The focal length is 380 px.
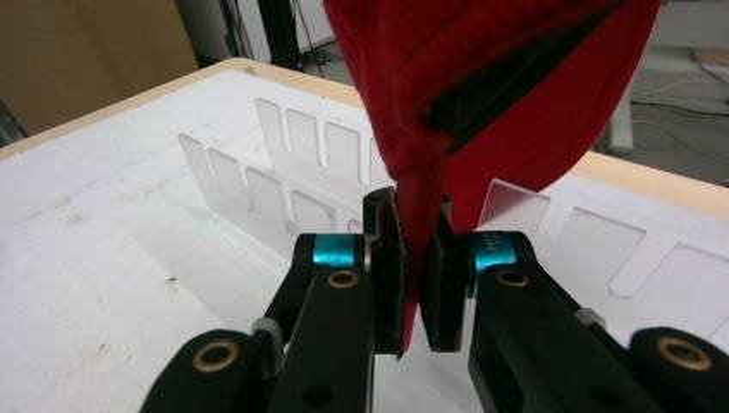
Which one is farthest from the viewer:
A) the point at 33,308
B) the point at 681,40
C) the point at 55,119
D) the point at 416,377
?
the point at 55,119

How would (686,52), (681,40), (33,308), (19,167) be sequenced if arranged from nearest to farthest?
1. (33,308)
2. (19,167)
3. (681,40)
4. (686,52)

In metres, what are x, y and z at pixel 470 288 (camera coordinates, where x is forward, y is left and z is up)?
(0.085, -0.024, -0.019)

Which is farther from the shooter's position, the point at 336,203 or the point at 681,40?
the point at 681,40

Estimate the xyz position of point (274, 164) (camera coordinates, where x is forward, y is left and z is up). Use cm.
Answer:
(31.8, 7.6, 3.5)

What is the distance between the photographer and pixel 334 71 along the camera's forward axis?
2.272m

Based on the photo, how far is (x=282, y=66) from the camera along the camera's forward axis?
1339 mm

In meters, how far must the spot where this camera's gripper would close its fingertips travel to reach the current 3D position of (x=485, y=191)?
0.080

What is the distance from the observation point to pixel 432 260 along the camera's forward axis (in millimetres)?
86

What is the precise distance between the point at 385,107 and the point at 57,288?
27.4cm

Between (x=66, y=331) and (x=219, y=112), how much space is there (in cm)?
27.6

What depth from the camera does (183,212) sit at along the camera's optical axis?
0.955 ft

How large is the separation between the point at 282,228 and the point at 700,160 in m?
1.590

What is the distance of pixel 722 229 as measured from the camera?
9.19 inches

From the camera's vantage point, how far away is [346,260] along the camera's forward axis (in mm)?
87

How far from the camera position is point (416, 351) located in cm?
18.9

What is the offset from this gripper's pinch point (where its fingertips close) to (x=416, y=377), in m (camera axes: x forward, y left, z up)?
(0.067, -0.017, -0.076)

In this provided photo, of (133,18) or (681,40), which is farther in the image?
(133,18)

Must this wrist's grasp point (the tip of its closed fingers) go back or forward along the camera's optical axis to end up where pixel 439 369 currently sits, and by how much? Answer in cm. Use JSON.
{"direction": "forward", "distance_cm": 6.9}

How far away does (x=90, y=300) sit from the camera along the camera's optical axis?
0.233 m

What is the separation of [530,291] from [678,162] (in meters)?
1.598

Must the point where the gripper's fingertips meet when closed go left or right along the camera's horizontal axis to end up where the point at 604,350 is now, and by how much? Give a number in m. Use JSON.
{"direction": "right", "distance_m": 0.026}

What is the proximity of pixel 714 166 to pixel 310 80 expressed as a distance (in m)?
1.432

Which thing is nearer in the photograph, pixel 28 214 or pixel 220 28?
pixel 28 214

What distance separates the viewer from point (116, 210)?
11.87 inches

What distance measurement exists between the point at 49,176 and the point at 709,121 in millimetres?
1986

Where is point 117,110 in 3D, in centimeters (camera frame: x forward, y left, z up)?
(50.6, 33.6, 12.9)
